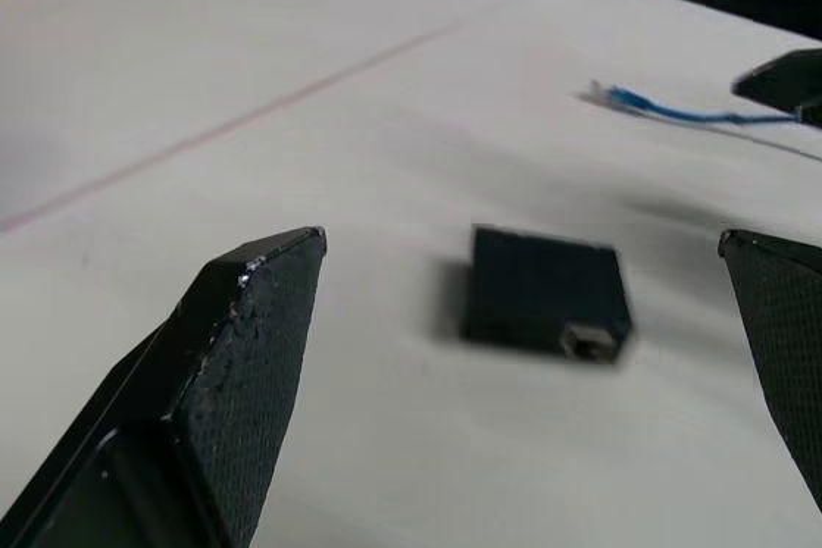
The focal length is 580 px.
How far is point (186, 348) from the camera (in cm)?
6.3
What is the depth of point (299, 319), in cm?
8.9
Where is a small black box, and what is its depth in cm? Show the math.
Pixel: (547, 296)
Endpoints: (471, 284), (626, 308)
Size in pixels = sqrt((626 - 471)**2 + (308 - 284)**2) = 157 px
Real size ~ 4.9 cm
Distance from the camera = focal length * real size / size in pixels = 580 * 4.9 / 157 = 18.1 cm
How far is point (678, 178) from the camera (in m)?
0.284
